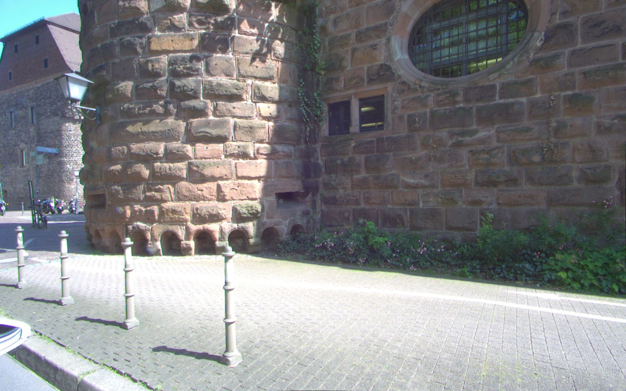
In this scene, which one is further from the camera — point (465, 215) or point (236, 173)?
point (236, 173)

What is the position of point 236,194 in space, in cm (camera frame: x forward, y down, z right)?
(692, -14, -166)

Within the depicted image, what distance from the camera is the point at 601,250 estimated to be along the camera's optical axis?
512cm

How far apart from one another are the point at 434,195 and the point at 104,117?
24.3ft

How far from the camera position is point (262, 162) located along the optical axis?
709 centimetres

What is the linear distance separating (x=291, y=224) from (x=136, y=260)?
327 centimetres

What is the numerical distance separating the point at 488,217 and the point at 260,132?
16.3 ft

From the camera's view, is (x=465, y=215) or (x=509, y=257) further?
(x=465, y=215)

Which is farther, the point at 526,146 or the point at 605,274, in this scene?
the point at 526,146

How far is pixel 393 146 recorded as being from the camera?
7114 millimetres

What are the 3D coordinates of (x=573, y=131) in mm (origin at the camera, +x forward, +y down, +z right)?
(5507, -1157, 4478)

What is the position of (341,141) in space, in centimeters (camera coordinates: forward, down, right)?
(781, -140, 68)

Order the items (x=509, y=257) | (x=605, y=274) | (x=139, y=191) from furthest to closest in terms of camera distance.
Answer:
(x=139, y=191), (x=509, y=257), (x=605, y=274)

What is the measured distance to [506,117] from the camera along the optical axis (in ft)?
19.8

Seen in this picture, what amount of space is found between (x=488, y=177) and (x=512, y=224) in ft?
3.14

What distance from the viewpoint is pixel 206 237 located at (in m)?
7.26

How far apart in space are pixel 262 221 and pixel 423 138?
3888mm

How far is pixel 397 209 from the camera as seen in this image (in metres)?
7.18

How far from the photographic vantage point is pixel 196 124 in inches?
264

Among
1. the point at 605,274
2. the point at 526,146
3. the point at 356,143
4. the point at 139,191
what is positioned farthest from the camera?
the point at 356,143

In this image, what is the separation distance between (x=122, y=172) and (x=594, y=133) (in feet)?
29.7

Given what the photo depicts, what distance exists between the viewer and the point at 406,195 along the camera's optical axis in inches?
277

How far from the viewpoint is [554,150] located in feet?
18.4
